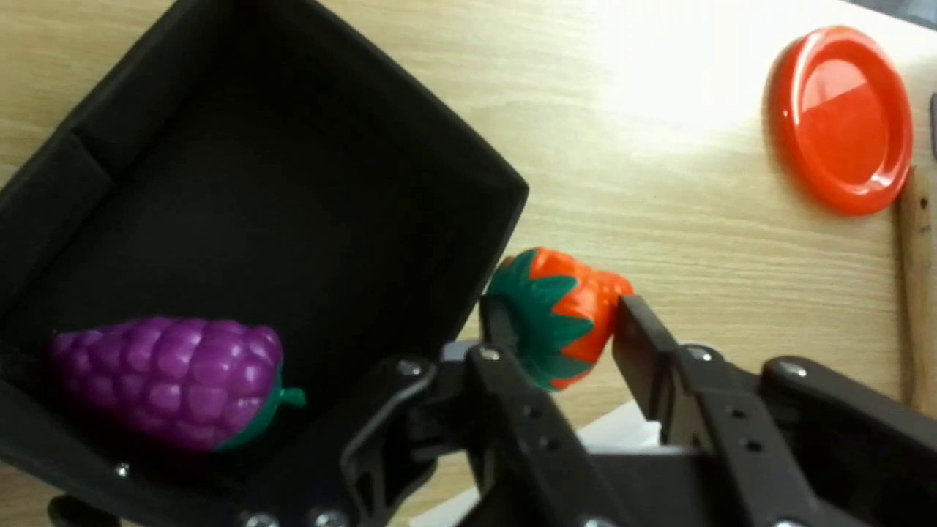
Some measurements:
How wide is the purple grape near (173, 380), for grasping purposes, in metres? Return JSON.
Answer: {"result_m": 0.041}
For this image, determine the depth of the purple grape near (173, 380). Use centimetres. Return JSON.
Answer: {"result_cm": 17.5}
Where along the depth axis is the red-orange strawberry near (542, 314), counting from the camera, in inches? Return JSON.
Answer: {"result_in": 6.1}
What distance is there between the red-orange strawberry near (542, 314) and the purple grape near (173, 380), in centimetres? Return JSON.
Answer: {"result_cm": 12.1}
